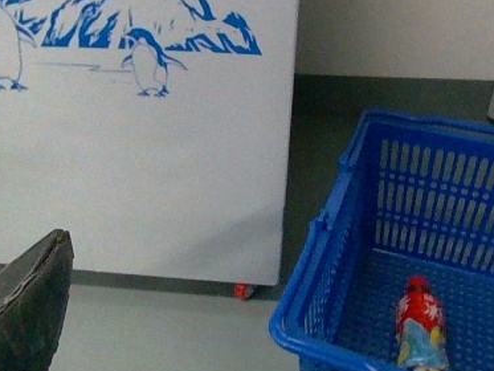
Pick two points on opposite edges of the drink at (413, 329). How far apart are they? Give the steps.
Actual size: about 5.8 cm
Endpoints: (396, 329), (444, 329)
Size in the image = 444 - 396 = 48 px
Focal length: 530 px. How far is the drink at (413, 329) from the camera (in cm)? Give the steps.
Depth = focal length * actual size / size in the image = 530 * 5.8 / 48 = 64.0 cm
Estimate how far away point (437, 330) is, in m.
0.656
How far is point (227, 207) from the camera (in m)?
0.703
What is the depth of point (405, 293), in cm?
72.0
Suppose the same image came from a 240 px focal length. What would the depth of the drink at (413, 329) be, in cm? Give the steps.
Depth = focal length * actual size / size in the image = 240 * 5.8 / 48 = 29.0 cm
